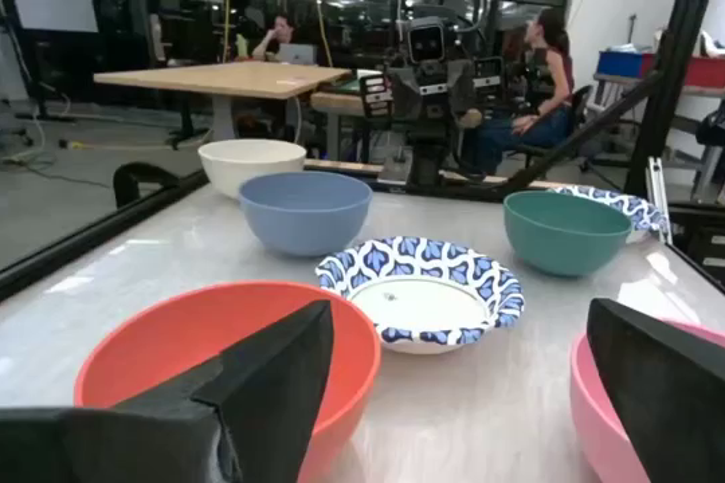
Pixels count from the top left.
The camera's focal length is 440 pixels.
Straight-line distance, gripper fingertips to the pink bowl located at (599, 417)? (in cm) A rough figure will do. Number only. -> 15
